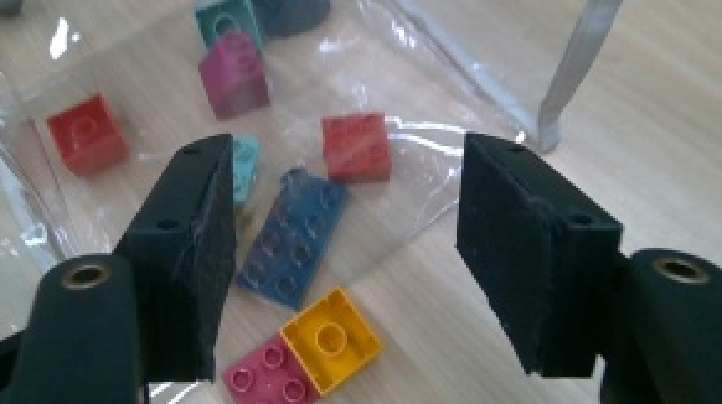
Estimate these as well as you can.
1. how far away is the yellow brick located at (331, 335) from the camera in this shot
About 0.227 m
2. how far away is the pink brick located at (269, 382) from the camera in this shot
About 0.227 m
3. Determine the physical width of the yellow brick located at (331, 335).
About 0.033 m
